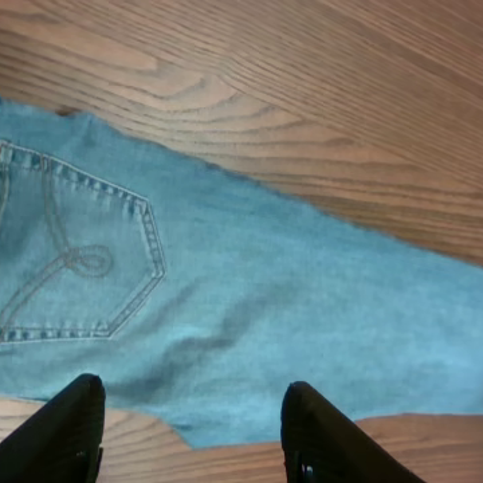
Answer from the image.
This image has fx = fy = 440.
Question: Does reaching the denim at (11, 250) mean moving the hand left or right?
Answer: left

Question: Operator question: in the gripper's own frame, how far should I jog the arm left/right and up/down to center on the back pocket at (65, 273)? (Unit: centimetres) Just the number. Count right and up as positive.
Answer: [-9.4, -8.5]

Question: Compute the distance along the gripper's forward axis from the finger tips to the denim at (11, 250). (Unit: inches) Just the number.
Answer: 7.4

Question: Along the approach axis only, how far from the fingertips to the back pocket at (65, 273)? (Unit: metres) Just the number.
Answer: 0.200

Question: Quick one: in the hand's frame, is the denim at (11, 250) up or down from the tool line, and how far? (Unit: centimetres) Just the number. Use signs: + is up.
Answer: -6.1

